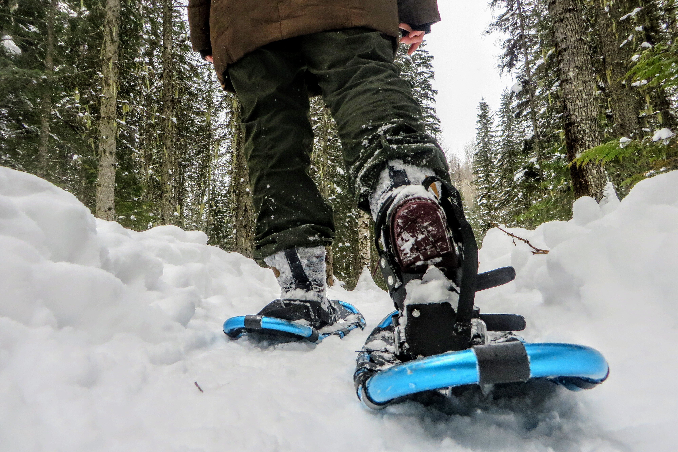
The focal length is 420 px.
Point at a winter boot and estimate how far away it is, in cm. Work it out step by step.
Position in the image: (418, 258)
Edges: (403, 163), (432, 353)
Span in pixels = √((432 - 403)² + (353 - 163)²) = 192 px
Actual span ≈ 28.5 cm
Depth = focal length · actual span / span in pixels = 420 · 28.5 / 192 = 62.3 cm
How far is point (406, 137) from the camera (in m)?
0.678
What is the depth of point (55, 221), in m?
0.676
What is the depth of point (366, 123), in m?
0.704
